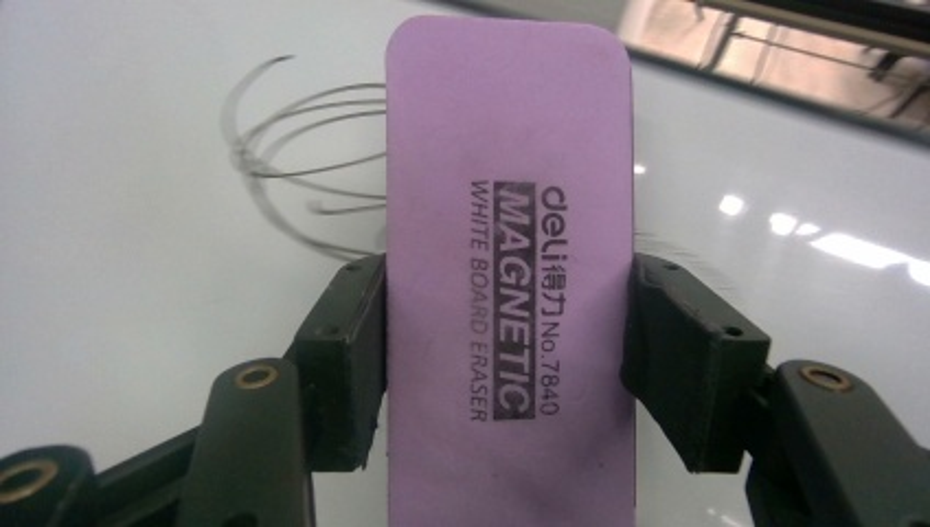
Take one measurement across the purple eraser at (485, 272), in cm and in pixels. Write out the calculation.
True span: about 4.6 cm
Edges: (389, 273), (628, 271)
Apparent span = sqrt((628 - 389)^2 + (273 - 271)^2) = 239 px
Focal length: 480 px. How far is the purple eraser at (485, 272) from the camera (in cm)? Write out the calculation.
Depth = focal length * true span / apparent span = 480 * 4.6 / 239 = 9.2 cm
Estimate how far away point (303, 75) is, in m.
0.153
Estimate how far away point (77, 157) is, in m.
0.171
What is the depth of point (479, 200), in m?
0.085
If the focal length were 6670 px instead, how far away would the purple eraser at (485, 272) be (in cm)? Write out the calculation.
Depth = focal length * true span / apparent span = 6670 * 4.6 / 239 = 128.4 cm
